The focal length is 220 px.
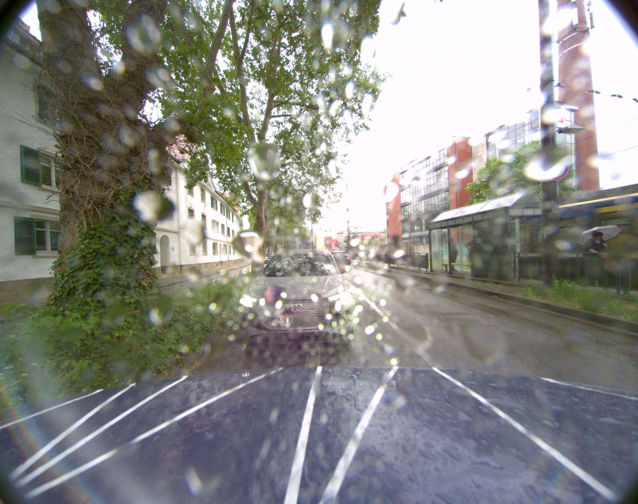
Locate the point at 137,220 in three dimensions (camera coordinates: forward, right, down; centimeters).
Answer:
(338, -275, -52)

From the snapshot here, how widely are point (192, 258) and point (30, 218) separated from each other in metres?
12.7

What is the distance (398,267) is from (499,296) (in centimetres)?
894

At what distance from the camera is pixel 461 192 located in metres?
33.2

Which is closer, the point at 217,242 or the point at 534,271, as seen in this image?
the point at 534,271

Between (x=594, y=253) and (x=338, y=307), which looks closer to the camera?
(x=338, y=307)

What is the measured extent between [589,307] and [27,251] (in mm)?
18016

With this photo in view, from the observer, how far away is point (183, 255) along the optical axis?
2047 centimetres

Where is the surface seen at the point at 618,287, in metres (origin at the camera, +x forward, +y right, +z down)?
(5.18, 6.89, 0.75)

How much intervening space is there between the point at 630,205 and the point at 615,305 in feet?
13.9

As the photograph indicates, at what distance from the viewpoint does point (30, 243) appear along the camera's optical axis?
9.23 m

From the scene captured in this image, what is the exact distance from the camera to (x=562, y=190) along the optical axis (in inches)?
914

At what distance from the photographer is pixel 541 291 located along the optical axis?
21.4 feet

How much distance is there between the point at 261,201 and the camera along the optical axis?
10568 mm

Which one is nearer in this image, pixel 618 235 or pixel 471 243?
pixel 618 235

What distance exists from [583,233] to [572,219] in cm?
59

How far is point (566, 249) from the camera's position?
8174 mm

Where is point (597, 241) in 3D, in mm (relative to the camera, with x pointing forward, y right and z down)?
(6368, 7883, -384)

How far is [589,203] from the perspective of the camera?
7655 millimetres

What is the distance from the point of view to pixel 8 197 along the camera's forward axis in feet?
28.5

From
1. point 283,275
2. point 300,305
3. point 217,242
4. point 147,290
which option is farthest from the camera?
point 217,242

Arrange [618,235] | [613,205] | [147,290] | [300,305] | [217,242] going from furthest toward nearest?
[217,242], [613,205], [618,235], [147,290], [300,305]

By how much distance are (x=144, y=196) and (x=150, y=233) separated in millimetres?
616
